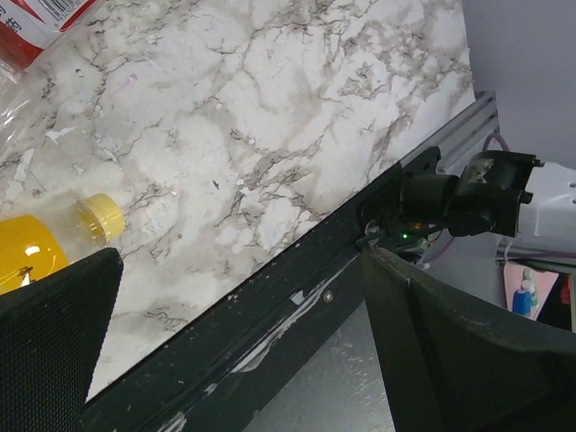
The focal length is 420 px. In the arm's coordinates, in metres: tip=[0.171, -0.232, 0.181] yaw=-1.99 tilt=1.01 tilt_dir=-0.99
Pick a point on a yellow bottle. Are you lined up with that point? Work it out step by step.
Yellow bottle: pixel (14, 252)
Going straight down, the gripper lands at: (93, 219)
Error right in the picture ≈ -0.046 m
Error up in the picture ≈ -0.012 m
Picture right, in the arm's axes = (cos(yaw), sin(yaw)) = (cos(-1.99), sin(-1.99)) = (-0.407, -0.913)
Picture up, in the arm's axes = (-sin(yaw), cos(yaw)) = (0.913, -0.407)
Move = error right × picture right + error up × picture up = -0.046 × (-0.407, -0.913) + (-0.012) × (0.913, -0.407) = (0.008, 0.047) m
Goal = tip + move = (0.171, -0.232) + (0.008, 0.047) = (0.179, -0.185) m
Distance to move = √(0.008² + 0.047²) = 0.048 m
Lined up (within 0.02 m)? 0.048 ≥ 0.02, so no
